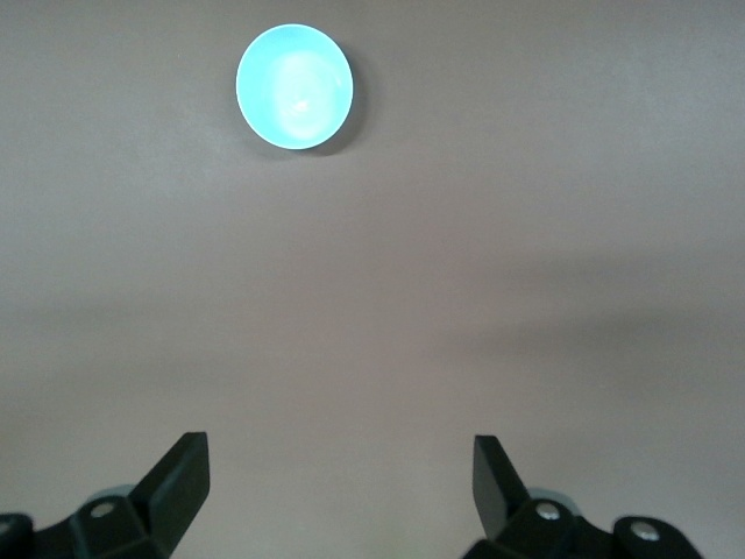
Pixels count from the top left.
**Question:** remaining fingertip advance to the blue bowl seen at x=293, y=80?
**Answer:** 35.2 cm.

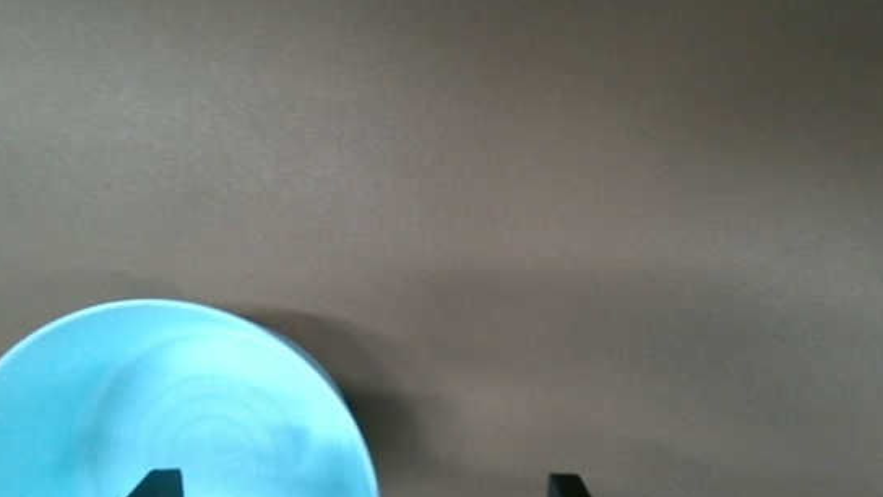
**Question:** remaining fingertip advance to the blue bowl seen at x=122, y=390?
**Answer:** 3.6 cm.

